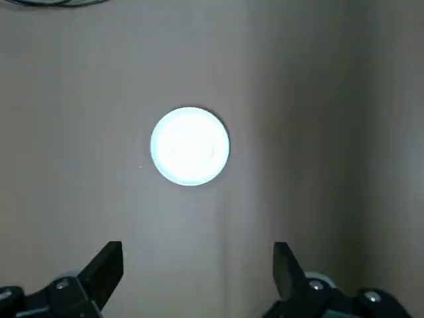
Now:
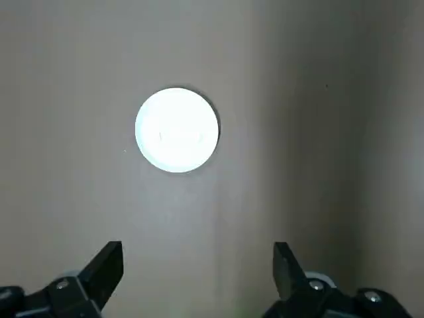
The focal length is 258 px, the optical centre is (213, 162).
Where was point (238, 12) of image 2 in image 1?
[245, 40]
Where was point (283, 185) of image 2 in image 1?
[289, 196]
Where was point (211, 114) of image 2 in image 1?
[222, 131]
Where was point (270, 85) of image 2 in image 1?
[275, 104]
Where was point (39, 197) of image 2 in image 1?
[57, 211]
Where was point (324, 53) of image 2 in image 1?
[323, 75]
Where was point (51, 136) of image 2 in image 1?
[71, 153]
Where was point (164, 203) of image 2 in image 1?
[177, 215]
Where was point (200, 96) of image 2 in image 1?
[211, 114]
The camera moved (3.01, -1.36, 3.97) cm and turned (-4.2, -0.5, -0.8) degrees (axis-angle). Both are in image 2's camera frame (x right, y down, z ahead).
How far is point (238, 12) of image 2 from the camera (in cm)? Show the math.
In image 1: (245, 40)
Lens distortion: small
Without the rotation = (245, 40) rotated by (4.2, 0.5, 0.8) degrees = (250, 16)
Parallax in x = 250 - 238 = 12 px
Pixels from centre = 250 - 213 = 37 px
Depth = (focal length * move right - pixels from centre * move ahead) / parallax = (258 * 3.01 - 37 * 3.97) / 12 = (776.58 - 146.89) / 12 = 629.69 / 12 = 52.5 cm
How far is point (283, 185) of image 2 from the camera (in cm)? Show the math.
In image 1: (289, 196)
Lens distortion: small
Without the rotation = (289, 196) rotated by (4.2, 0.5, 0.8) degrees = (291, 178)
Parallax in x = 291 - 283 = 8 px, too small to triangulate
Depth by eye ≈ 59.0 cm
